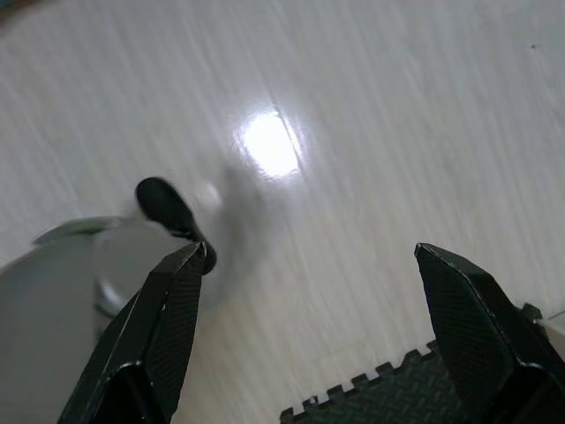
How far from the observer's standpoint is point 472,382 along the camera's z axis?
3.06 inches

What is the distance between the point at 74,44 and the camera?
55.2 cm

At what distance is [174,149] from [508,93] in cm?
57.0

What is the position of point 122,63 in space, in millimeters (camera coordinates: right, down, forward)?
(-253, -228, 559)

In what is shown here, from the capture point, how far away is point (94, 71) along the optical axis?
0.558 metres

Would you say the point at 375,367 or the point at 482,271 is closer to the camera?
the point at 482,271

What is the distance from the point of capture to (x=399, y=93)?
59.4 centimetres

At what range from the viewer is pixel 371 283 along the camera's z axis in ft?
2.082

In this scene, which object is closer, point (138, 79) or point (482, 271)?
point (482, 271)

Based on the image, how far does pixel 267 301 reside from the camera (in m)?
0.630

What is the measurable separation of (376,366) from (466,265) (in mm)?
638

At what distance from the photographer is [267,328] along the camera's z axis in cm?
63.6

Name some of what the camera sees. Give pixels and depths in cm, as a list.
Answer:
- black foam mat [398,393]: 63.9 cm

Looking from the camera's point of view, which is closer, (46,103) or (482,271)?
(482,271)

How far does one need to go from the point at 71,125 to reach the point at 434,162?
0.604 meters

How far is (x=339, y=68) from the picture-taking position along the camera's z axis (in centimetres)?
58.2

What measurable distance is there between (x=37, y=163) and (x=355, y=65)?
1.773 feet

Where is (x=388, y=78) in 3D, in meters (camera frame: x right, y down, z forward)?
(0.176, -0.215, 0.590)
